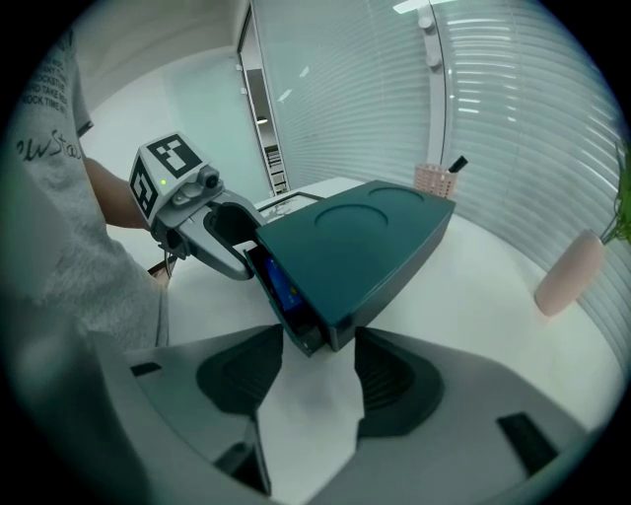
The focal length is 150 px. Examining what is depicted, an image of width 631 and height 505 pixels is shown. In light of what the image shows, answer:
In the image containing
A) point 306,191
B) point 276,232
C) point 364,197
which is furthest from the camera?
point 306,191

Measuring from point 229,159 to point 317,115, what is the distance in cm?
151.4

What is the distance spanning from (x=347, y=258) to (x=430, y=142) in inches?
13.99

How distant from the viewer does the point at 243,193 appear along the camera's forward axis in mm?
1743

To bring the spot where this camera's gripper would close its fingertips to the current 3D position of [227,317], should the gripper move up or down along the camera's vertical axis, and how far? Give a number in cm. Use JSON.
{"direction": "down", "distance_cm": 3.4}

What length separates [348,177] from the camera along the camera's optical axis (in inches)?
21.79

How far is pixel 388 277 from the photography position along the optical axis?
0.337 ft

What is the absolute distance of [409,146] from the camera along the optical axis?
30.0 cm

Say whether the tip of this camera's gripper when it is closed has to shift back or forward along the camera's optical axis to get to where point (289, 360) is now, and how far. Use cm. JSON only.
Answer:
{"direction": "forward", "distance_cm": 2.0}

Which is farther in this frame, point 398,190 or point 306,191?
point 306,191

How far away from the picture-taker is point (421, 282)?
0.528 feet

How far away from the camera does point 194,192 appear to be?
0.134 meters

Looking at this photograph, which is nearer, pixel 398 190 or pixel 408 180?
pixel 398 190

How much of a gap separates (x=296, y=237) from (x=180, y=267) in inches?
12.15

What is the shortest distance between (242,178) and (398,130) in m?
1.882

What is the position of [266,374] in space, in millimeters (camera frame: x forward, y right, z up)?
(71, -30, -73)

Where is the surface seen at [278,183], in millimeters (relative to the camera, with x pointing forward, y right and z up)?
(2225, -625, 1092)

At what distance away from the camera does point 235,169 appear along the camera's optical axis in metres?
1.549

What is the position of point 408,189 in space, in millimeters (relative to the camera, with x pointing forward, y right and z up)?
(206, 146, 99)

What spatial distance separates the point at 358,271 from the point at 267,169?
2.099 metres

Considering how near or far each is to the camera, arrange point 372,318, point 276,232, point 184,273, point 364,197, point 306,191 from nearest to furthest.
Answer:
1. point 372,318
2. point 276,232
3. point 364,197
4. point 184,273
5. point 306,191

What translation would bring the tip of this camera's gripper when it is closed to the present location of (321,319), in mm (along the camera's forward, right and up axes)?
(-20, 10, 12)

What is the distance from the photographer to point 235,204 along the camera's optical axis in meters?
0.180

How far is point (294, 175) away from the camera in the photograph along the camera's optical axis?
100.0 centimetres

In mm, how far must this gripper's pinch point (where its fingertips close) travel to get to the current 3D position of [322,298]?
27

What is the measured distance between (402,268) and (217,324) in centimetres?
22.4

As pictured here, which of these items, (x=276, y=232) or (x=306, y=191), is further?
(x=306, y=191)
